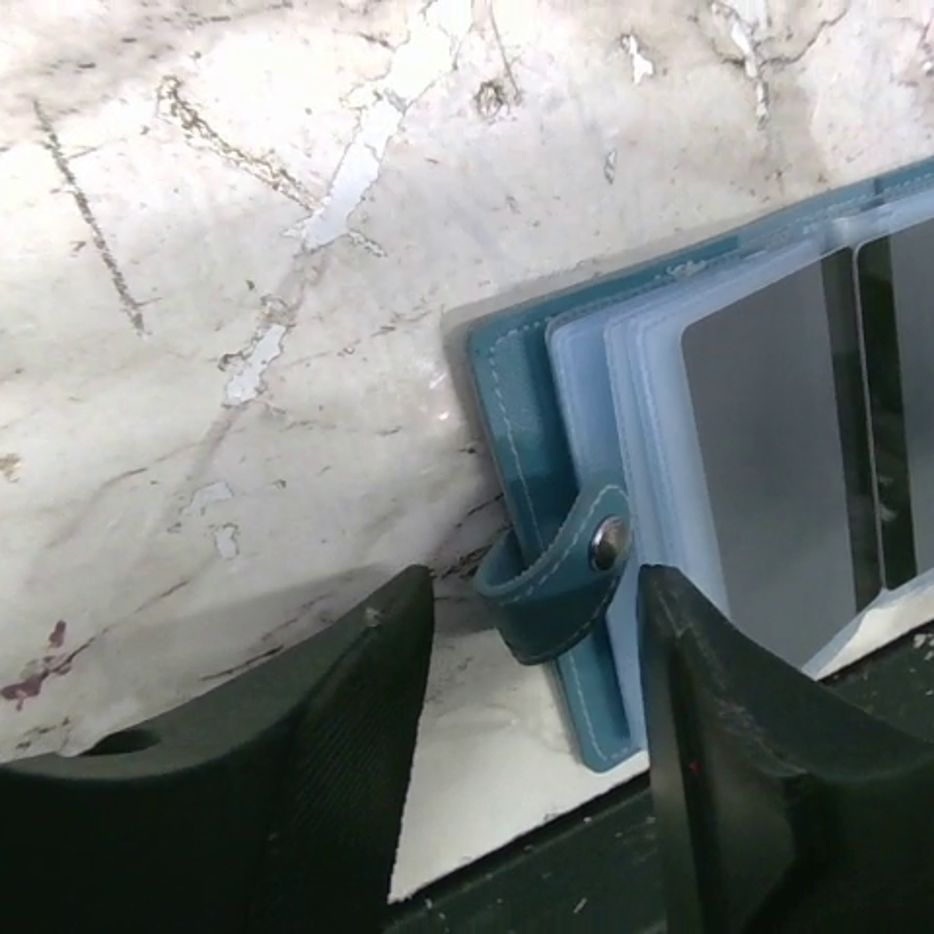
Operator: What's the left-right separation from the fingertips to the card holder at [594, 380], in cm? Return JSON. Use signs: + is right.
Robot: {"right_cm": 1.0}
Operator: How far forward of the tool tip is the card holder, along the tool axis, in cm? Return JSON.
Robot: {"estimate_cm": 2.2}
